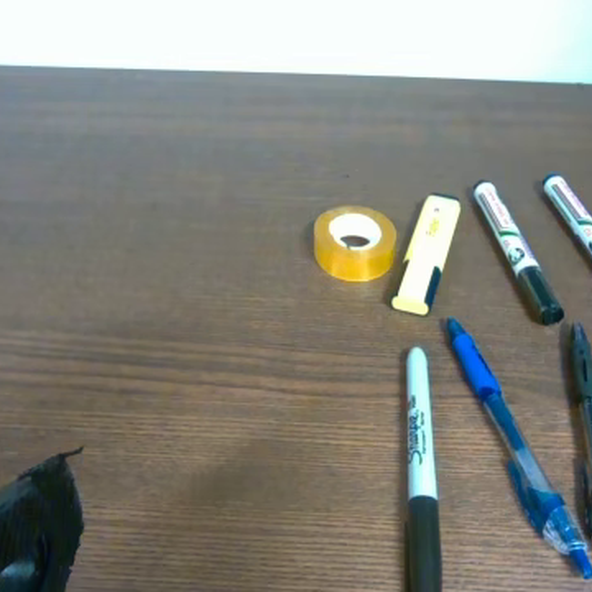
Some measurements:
**Question:** The gripper needs to line up with the black pen near x=582, y=388; what side-to-side move does that take? Give it in centimeters. No need to be exact.
**Answer:** 12 centimetres right

**Question:** how much to nudge the hand left or right for the blue pen near x=512, y=444
Give it in centimeters. No need to be exact.
**Answer:** 8 centimetres right

**Question:** In this wrist-cam shot, is the Sharpie near x=420, y=462 on the left or the right side of the fingers?
**Answer:** right

**Question:** From the fingertips, how far forward (along the gripper axis) is the Sharpie near x=420, y=462? Give it in centimeters. No need to be exact.
**Answer:** approximately 11 centimetres

